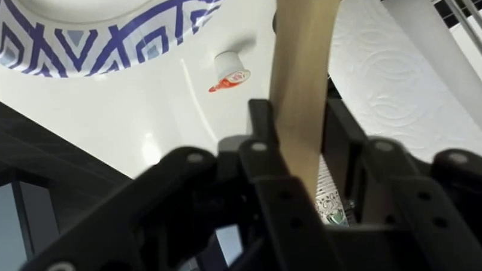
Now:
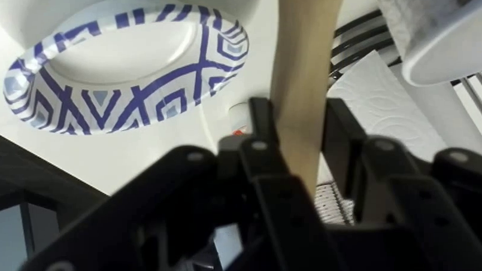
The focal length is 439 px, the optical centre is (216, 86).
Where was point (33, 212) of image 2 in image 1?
[26, 190]
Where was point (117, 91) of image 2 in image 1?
[94, 31]
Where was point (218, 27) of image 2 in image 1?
out of view
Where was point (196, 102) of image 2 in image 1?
[178, 41]
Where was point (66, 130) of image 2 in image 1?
[39, 71]
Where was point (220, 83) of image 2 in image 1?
[202, 17]
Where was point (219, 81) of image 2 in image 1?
[201, 14]
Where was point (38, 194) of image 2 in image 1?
[29, 172]
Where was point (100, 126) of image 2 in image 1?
[77, 68]
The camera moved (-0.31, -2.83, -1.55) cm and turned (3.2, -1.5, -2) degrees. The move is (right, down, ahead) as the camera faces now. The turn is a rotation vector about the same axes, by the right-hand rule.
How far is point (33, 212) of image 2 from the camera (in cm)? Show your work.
In image 1: (26, 190)
Lens distortion: small
With the camera's turn undone = (26, 190) rotated by (-3.2, 1.5, 2) degrees = (33, 208)
Parallax in y = 208 - 212 = -4 px, too small to triangulate
Depth: about 313.5 cm
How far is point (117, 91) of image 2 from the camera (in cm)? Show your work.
In image 1: (94, 31)
Lens distortion: small
With the camera's turn undone = (94, 31) rotated by (-3.2, 1.5, 2) degrees = (108, 52)
Parallax in y = 52 - 91 = -39 px
Pixels from centre = 52 - 86 = -34 px
Depth = (focal length * move down - pixels from centre * move ahead) / parallax = (439 * (-2.83) - (-34) * (-1.55)) / (-39) = (-1242.37 - 52.7) / (-39) = -1295.07 / (-39) = 33.2 cm
